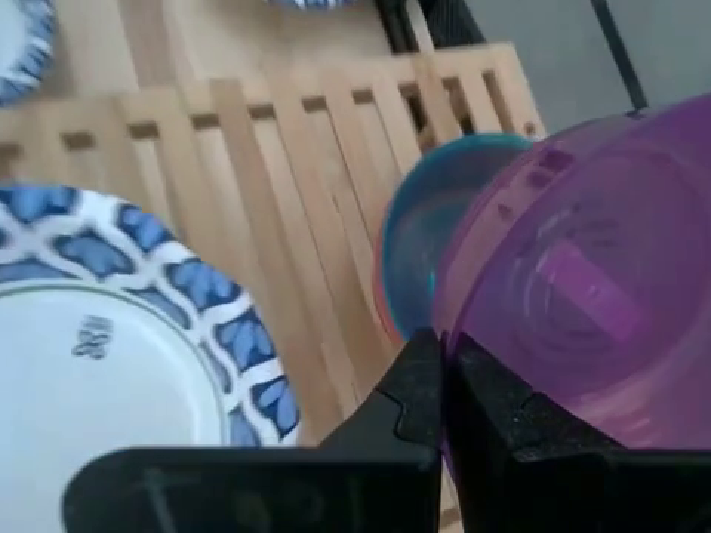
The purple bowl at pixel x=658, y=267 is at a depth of 4.9 in.
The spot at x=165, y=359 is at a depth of 8.0 in.
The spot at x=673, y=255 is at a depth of 4.9 in.
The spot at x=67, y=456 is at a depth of 7.5 in.
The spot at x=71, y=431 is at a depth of 7.6 in.
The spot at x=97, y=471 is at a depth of 1.4 in.
